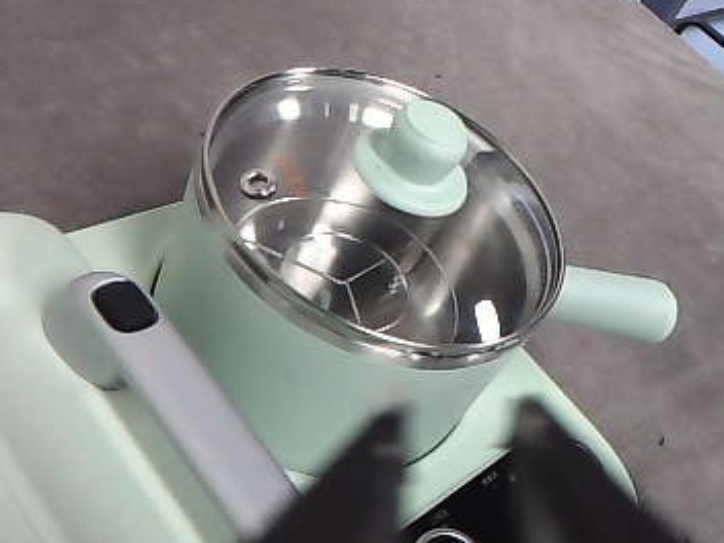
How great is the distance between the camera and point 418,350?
33.7 cm

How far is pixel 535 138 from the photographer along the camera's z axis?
0.719m

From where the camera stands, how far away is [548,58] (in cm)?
81.5

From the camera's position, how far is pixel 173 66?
61.7 cm

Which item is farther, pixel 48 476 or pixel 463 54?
pixel 463 54

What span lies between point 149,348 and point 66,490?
50mm

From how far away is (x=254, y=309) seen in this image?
344 mm

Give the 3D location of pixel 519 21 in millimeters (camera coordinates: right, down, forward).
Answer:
(144, -231, 840)

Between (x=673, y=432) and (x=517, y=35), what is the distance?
40.9cm

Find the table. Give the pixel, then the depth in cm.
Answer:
(97,15), 62.2 cm

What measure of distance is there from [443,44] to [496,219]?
0.392m

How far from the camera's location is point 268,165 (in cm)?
38.8

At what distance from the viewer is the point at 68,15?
0.611 meters

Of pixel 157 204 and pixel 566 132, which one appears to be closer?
pixel 157 204

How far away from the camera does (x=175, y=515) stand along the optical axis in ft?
1.059

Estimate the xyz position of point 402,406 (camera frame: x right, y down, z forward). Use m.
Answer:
(0.016, 0.052, 0.364)

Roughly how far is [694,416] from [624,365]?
0.174ft

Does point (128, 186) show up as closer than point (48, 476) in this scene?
No
